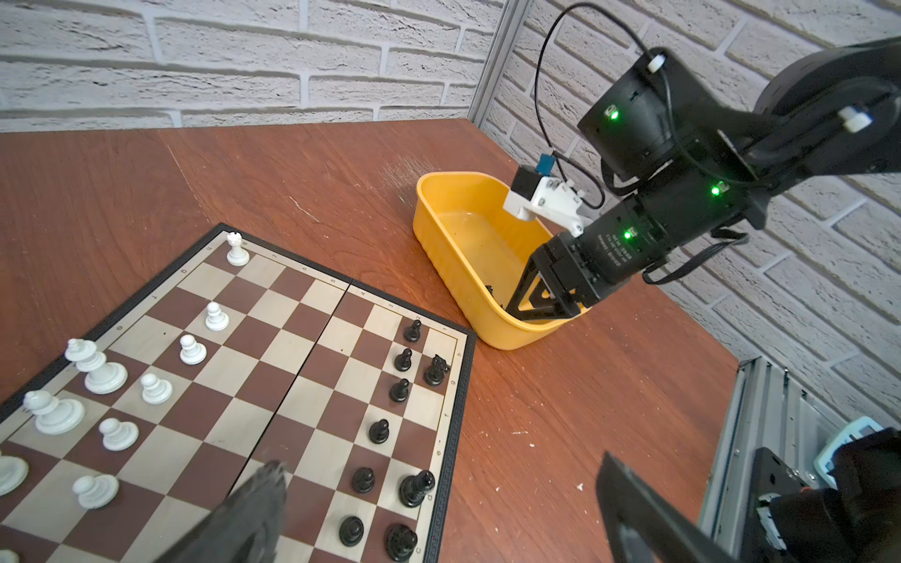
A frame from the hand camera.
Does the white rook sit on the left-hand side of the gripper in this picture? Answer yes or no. yes
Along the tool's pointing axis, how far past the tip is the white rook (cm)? 22.8
